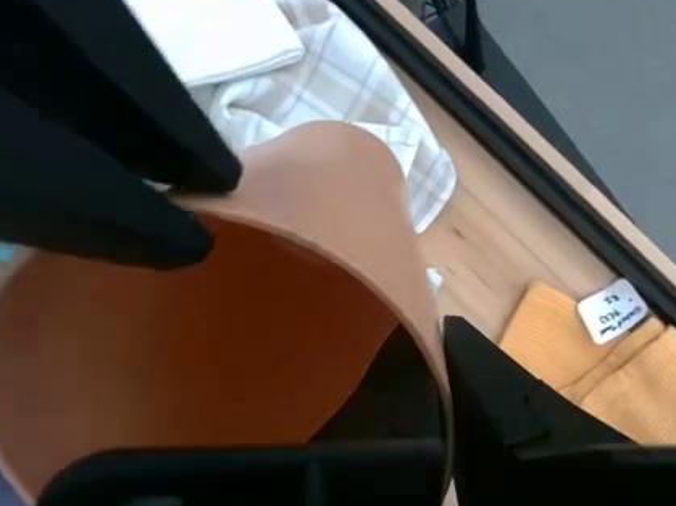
Q: Using depth, how far is the orange cup located at (207, 340) from the surface at (454, 179)? [millimeters]
A: Close to 289 mm.
Q: Determine the distance from the surface at (663, 55) to the surface at (526, 129). [millimeters]
A: About 1203 mm.
Q: What is the range offset of the surface at (663, 55) behind the surface at (37, 265)? [millimeters]
A: Close to 1198 mm.
